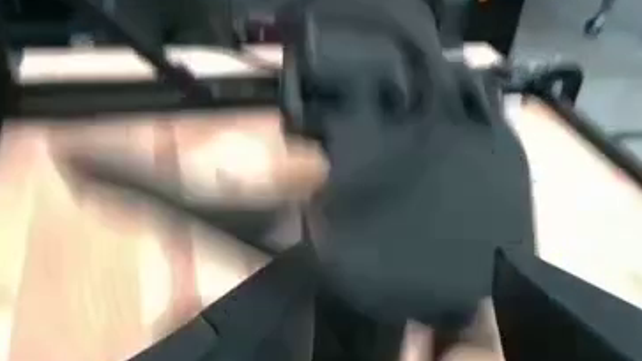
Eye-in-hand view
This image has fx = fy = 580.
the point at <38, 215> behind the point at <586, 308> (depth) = 47 cm
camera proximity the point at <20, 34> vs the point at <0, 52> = the point at <0, 52>
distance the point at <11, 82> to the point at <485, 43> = 243 cm
